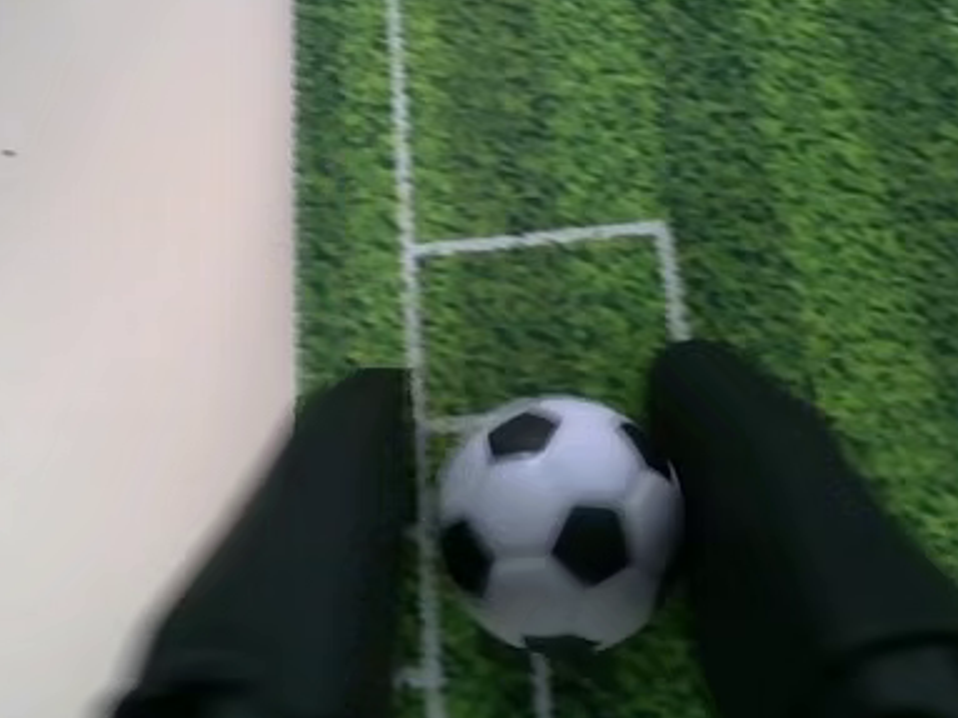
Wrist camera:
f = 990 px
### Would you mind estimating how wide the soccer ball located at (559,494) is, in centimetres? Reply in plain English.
The soccer ball located at (559,494) measures 2.1 cm across.

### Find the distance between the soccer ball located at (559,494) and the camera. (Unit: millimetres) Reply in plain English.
The estimated depth of the soccer ball located at (559,494) from the camera is 81 mm.

